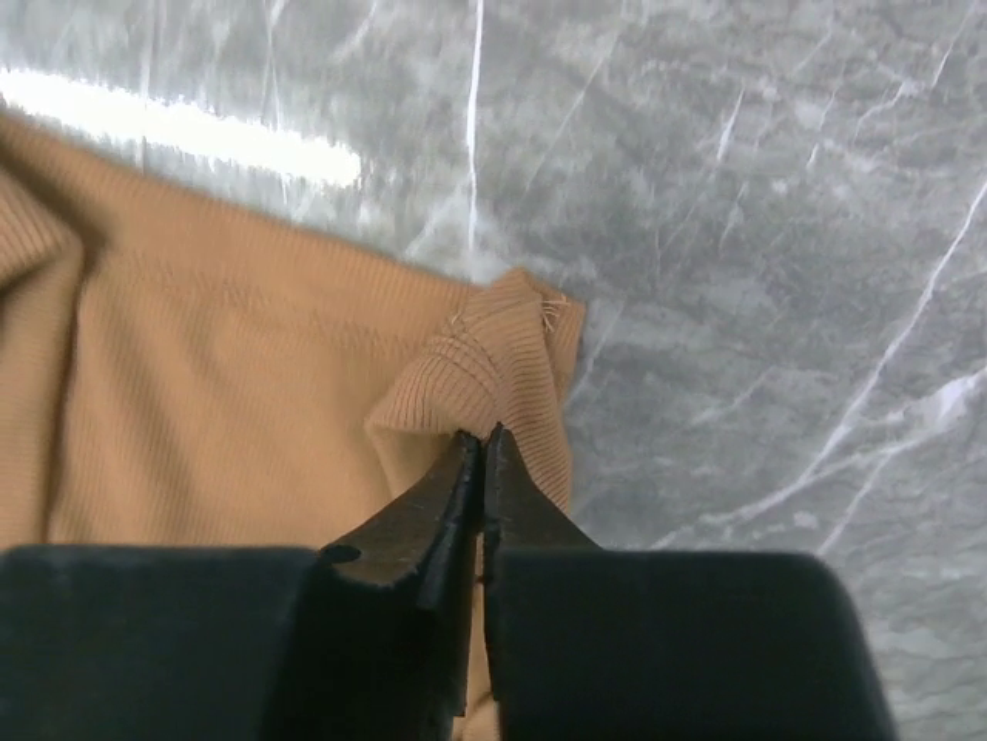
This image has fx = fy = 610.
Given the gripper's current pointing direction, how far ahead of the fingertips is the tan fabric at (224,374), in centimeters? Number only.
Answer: 1.5
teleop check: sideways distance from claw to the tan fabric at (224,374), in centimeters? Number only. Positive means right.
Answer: -6.6
